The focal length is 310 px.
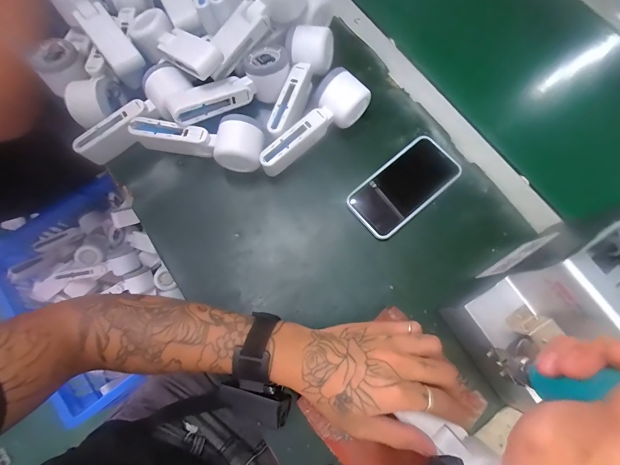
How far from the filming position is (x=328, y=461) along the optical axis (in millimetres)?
332

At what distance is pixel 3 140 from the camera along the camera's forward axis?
46.3 cm

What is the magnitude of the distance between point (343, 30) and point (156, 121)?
29.5 centimetres

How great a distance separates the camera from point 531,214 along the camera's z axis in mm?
387

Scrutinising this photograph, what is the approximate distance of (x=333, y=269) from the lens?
1.233 ft

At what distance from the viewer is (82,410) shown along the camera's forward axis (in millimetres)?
638

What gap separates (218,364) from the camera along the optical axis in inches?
11.62

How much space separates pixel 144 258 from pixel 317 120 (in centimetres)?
55.8

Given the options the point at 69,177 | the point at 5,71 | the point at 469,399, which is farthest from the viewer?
the point at 69,177

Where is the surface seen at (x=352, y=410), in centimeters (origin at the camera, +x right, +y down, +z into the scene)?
(3.6, 15.0, 26.3)

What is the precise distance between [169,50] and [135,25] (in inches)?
2.25

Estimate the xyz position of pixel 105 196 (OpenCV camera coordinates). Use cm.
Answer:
(-48.9, -8.5, 74.9)

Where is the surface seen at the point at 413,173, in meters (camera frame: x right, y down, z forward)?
(0.133, -0.075, 0.402)

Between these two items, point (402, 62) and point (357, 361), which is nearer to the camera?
point (357, 361)

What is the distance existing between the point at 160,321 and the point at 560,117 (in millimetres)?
735

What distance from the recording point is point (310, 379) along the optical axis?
27.8 cm

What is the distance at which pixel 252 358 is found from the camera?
284 millimetres

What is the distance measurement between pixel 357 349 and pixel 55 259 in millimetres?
808

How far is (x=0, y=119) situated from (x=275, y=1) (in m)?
0.39

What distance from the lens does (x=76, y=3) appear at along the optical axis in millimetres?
355

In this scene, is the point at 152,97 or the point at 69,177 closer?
the point at 152,97

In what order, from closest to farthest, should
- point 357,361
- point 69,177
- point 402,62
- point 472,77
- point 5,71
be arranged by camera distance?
point 357,361 → point 5,71 → point 402,62 → point 69,177 → point 472,77

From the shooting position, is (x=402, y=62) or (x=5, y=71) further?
(x=402, y=62)
